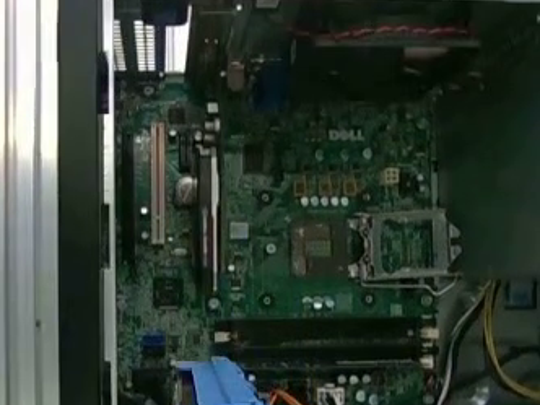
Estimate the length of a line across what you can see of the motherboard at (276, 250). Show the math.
True size ≈ 20.7 cm
Edge pixels: (265, 392), (288, 108)
Apparent size = √((288 - 265)² + (392 - 108)²) = 285 px
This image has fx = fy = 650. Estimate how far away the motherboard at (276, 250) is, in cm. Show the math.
Depth = focal length · true size / apparent size = 650 · 20.7 / 285 = 47.2 cm
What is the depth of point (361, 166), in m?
0.475
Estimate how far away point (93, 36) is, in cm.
31.4
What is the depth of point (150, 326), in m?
0.464
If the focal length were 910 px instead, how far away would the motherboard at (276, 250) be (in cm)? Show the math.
Depth = focal length · true size / apparent size = 910 · 20.7 / 285 = 66.1 cm
